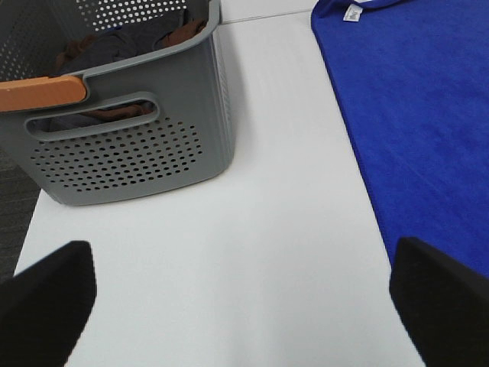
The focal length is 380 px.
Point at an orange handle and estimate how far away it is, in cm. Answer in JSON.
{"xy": [38, 92], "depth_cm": 30.2}
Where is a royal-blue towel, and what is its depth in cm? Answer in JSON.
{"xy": [408, 66], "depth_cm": 55.4}
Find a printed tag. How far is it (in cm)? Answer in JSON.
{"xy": [352, 15], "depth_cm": 65.2}
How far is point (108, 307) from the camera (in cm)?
37.2
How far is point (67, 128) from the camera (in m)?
0.39
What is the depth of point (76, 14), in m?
0.61
